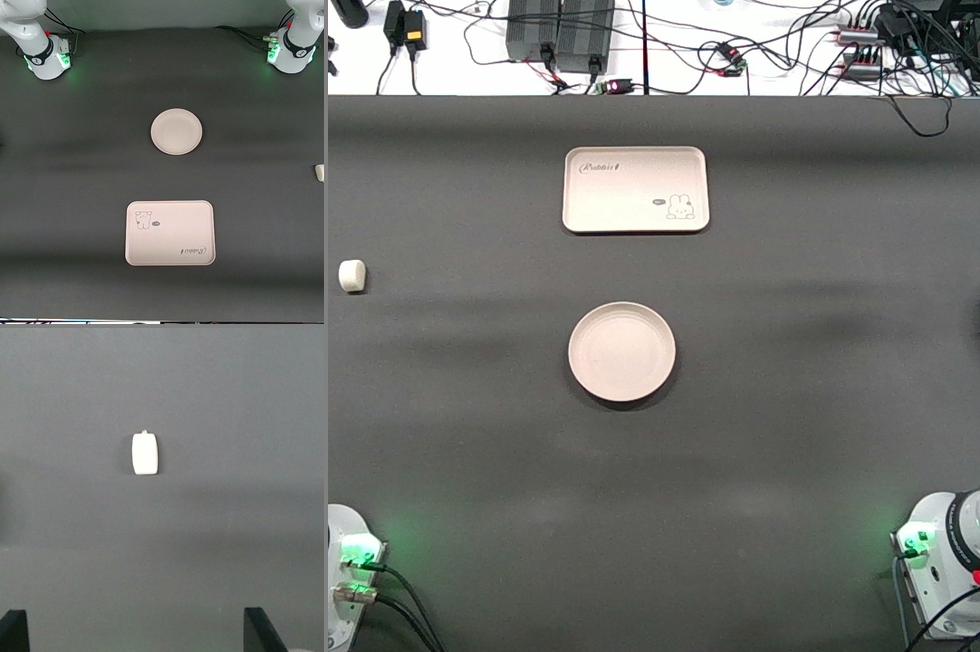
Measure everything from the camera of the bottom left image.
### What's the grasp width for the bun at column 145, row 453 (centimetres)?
Approximately 4.1 centimetres

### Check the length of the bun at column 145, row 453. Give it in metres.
Approximately 0.069 metres

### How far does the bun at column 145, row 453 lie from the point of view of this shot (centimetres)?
Approximately 56.5 centimetres

